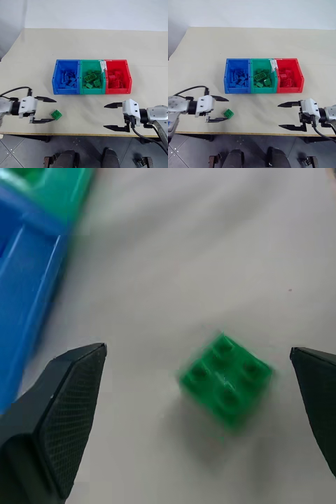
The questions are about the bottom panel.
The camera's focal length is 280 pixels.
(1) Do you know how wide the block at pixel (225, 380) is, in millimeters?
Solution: Roughly 34 mm.
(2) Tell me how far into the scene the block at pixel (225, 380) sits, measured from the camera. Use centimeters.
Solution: The block at pixel (225, 380) sits about 12.1 cm away.
